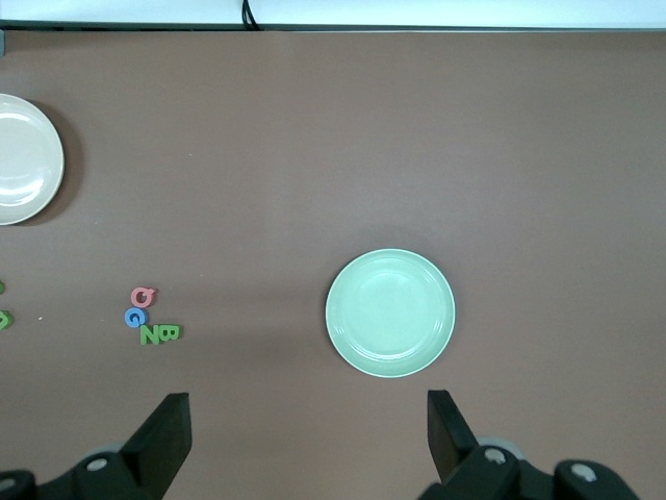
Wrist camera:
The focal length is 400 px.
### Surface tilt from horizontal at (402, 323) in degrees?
1

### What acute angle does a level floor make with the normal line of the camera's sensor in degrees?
89

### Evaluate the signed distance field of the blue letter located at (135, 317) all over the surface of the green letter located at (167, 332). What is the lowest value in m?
0.02

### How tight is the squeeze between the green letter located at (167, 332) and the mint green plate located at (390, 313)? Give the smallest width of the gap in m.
0.23

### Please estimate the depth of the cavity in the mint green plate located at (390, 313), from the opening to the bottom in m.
0.02

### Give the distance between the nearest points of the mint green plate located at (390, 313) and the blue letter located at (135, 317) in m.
0.28

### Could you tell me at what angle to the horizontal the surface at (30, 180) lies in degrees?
1

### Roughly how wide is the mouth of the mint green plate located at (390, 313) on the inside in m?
0.19

